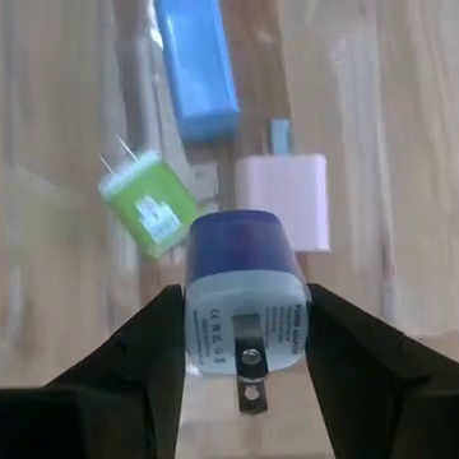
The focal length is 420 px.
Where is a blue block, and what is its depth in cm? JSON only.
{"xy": [190, 18], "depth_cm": 17.1}
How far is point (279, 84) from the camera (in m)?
0.219
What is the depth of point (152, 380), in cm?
6.3
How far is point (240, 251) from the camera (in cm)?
10.1
